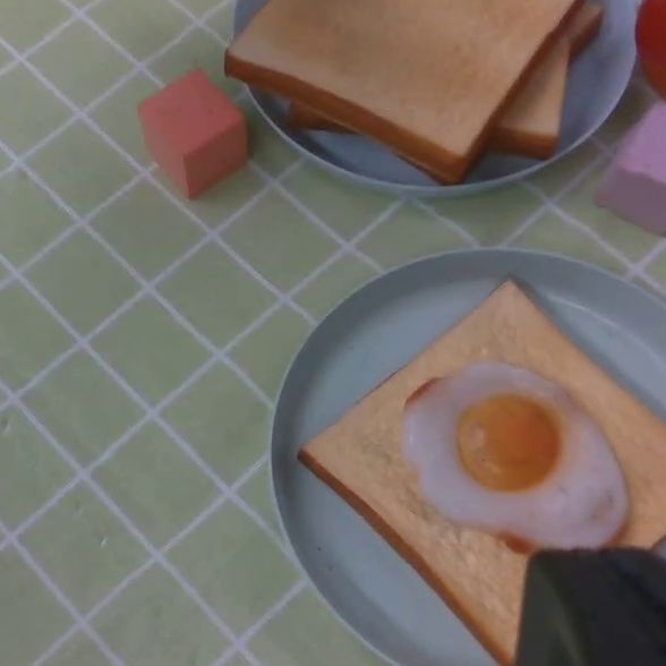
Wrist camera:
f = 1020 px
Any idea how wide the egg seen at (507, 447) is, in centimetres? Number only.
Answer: 8.9
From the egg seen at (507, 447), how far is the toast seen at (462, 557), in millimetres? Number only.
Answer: 46
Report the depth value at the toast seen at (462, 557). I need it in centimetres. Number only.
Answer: 38.5
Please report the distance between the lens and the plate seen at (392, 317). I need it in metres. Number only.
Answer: 0.442
